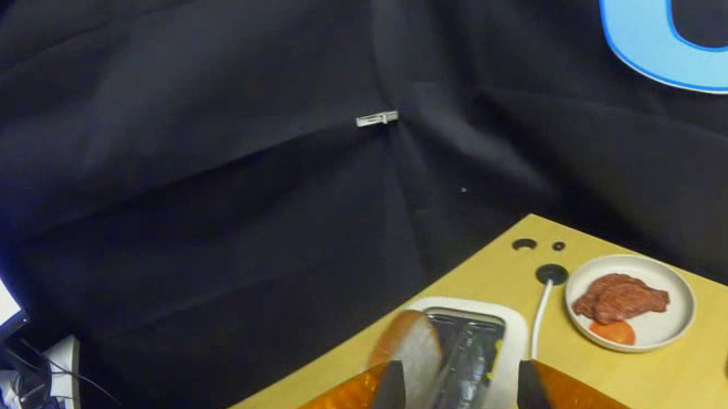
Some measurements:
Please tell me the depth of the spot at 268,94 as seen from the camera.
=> approximately 26.9 in
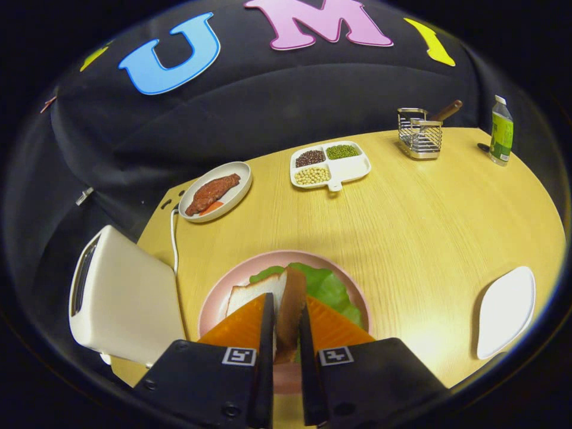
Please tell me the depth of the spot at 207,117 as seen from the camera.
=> approximately 18.0 in
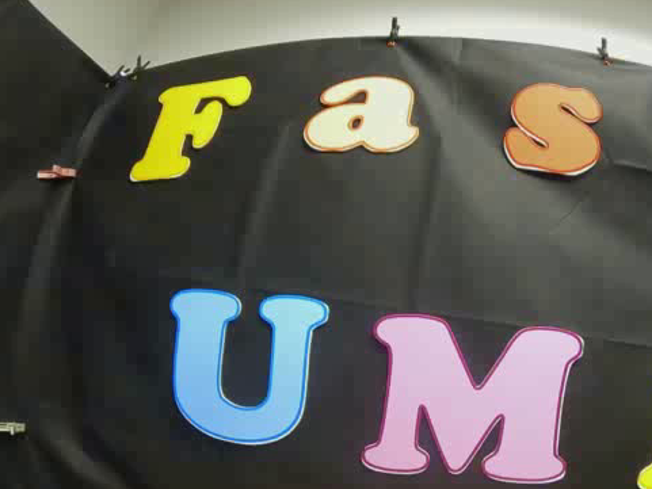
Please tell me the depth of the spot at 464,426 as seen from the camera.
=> approximately 24.4 in
